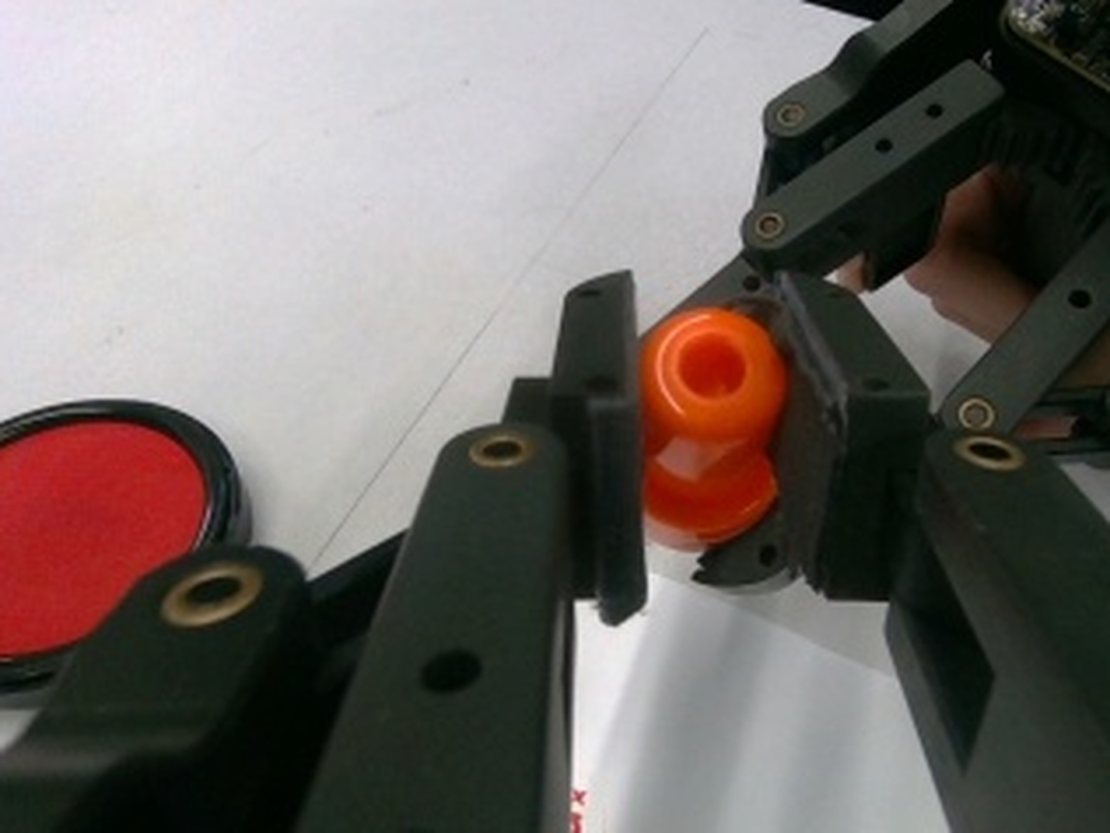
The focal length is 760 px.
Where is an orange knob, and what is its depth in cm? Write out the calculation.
Position in the image: (709, 358)
Opposite edges: (714, 309), (714, 540)
Apparent size = 540 − 309 = 231 px
Actual size ≈ 3.2 cm
Depth = focal length × actual size / apparent size = 760 × 3.2 / 231 = 10.5 cm
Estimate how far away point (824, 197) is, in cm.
12.6
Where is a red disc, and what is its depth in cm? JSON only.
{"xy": [71, 512], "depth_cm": 16.3}
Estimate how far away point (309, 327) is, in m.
0.218
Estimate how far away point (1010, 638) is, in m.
0.059
